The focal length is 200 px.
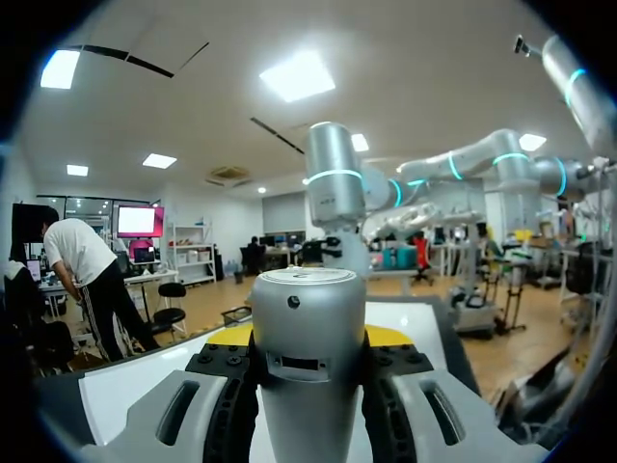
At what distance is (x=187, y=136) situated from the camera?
236.4 centimetres

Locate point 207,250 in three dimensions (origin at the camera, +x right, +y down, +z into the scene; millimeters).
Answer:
(-2706, 297, 4744)

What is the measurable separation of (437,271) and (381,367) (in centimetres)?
507.7

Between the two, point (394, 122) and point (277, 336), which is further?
point (394, 122)

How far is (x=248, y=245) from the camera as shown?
19.258 feet

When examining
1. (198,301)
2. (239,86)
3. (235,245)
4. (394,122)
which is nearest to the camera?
(239,86)

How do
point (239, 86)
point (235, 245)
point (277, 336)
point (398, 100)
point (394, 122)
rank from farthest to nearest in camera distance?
point (235, 245) → point (394, 122) → point (398, 100) → point (239, 86) → point (277, 336)

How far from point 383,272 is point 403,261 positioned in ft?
0.665

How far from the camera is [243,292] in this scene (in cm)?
382.5

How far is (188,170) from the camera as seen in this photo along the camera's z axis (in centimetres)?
358.5

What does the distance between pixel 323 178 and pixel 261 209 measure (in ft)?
19.996

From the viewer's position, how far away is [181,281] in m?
4.026

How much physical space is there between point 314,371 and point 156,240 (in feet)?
18.005

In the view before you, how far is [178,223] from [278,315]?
5.286 meters

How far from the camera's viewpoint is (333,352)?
6.9 centimetres

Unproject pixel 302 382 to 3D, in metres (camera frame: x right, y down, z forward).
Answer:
(-0.004, 0.057, 0.067)

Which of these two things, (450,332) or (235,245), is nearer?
(450,332)

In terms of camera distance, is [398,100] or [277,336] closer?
[277,336]

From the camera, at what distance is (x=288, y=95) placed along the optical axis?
1.822m

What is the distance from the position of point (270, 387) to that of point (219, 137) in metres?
3.325

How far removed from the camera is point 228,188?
5173 millimetres

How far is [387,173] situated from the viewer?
4.353 meters

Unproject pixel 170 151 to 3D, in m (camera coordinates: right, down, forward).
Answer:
(-2.469, -1.498, 2.651)
